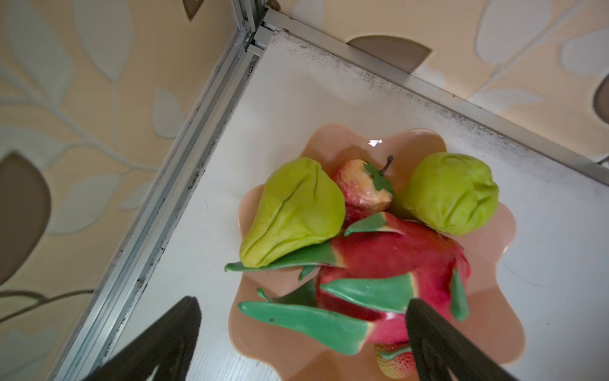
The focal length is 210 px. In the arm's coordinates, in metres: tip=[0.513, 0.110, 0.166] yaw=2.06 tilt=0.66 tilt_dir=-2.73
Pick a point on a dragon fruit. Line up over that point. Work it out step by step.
Dragon fruit: pixel (395, 261)
Spot straight below the gripper: (292, 266)
Offset right in the picture ≈ 0.068 m
Offset up in the picture ≈ 0.016 m
Picture right, in the arm's axes = (cos(yaw), sin(yaw)) = (cos(2.06), sin(2.06)) = (-0.470, 0.883)
Picture up, in the arm's axes = (-sin(yaw), cos(yaw)) = (-0.883, -0.470)
Move = offset right × picture right + offset up × picture up = 0.068 × (-0.470, 0.883) + 0.016 × (-0.883, -0.470) = (-0.046, 0.053) m
Goal = tip + move = (0.513, 0.110) + (-0.046, 0.053) = (0.467, 0.163) m
Length of the move = √((-0.046)² + 0.053²) = 0.070 m
Lined up before the move (within 0.02 m)? 0.070 ≥ 0.02, so no
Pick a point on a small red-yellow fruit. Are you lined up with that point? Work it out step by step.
Small red-yellow fruit: pixel (359, 191)
Spot straight below the gripper: (292, 266)
Offset right in the picture ≈ 0.053 m
Offset up in the picture ≈ 0.066 m
Picture right, in the arm's axes = (cos(yaw), sin(yaw)) = (cos(2.06), sin(2.06)) = (-0.470, 0.883)
Picture up, in the arm's axes = (-sin(yaw), cos(yaw)) = (-0.883, -0.470)
Move = offset right × picture right + offset up × picture up = 0.053 × (-0.470, 0.883) + 0.066 × (-0.883, -0.470) = (-0.083, 0.016) m
Goal = tip + move = (0.513, 0.110) + (-0.083, 0.016) = (0.430, 0.126) m
Length of the move = √((-0.083)² + 0.016²) = 0.085 m
Lined up (within 0.02 m)? 0.085 ≥ 0.02, so no
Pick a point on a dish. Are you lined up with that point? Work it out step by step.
Dish: pixel (425, 145)
Spot straight below the gripper: (292, 266)
Offset right in the picture ≈ 0.116 m
Offset up in the picture ≈ 0.106 m
Picture right, in the arm's axes = (cos(yaw), sin(yaw)) = (cos(2.06), sin(2.06)) = (-0.470, 0.883)
Picture up, in the arm's axes = (-sin(yaw), cos(yaw)) = (-0.883, -0.470)
Move = offset right × picture right + offset up × picture up = 0.116 × (-0.470, 0.883) + 0.106 × (-0.883, -0.470) = (-0.148, 0.053) m
Goal = tip + move = (0.513, 0.110) + (-0.148, 0.053) = (0.365, 0.163) m
Length of the move = √((-0.148)² + 0.053²) = 0.157 m
Lined up (within 0.02 m)? 0.157 ≥ 0.02, so no
